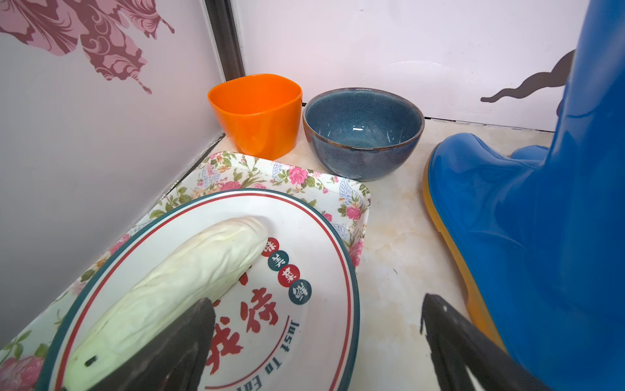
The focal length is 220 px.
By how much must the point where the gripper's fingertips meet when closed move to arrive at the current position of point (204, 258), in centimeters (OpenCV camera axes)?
(-7.1, -0.8, 4.5)

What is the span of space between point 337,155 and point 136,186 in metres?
0.263

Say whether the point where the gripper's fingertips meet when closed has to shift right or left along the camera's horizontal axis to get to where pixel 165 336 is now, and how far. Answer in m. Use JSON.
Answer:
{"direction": "left", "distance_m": 0.048}

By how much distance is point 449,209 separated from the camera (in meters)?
0.203

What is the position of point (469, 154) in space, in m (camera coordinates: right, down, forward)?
(0.157, -0.031, 0.221)

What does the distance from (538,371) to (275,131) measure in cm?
27.4

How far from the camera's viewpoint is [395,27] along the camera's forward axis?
1.139 ft

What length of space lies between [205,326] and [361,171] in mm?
183

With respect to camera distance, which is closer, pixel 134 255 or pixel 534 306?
pixel 534 306

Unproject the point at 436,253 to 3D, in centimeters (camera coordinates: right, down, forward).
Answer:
(11.4, 5.8, 20.5)

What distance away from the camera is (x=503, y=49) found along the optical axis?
1.098ft

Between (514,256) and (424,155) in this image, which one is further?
(424,155)

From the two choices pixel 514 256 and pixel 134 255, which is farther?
pixel 134 255

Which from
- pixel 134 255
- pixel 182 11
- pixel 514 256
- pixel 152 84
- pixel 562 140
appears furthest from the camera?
pixel 182 11

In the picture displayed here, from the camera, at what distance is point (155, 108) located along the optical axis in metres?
0.293

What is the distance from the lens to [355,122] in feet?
0.999

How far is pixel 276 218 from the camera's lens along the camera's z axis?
0.684 feet

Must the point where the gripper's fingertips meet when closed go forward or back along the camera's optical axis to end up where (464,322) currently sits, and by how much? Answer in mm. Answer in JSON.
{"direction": "back", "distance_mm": 20}

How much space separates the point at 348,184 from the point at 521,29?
1.134 feet

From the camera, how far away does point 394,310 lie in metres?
0.171

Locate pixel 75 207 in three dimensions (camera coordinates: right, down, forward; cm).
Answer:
(-25.1, 2.0, 22.8)

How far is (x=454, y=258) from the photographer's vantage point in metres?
0.187

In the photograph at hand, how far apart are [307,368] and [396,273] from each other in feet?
0.332

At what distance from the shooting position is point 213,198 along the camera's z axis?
0.696 ft

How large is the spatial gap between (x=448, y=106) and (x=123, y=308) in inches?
19.22

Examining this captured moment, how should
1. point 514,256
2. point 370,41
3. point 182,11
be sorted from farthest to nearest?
point 370,41 → point 182,11 → point 514,256

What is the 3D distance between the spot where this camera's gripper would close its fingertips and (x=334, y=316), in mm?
65
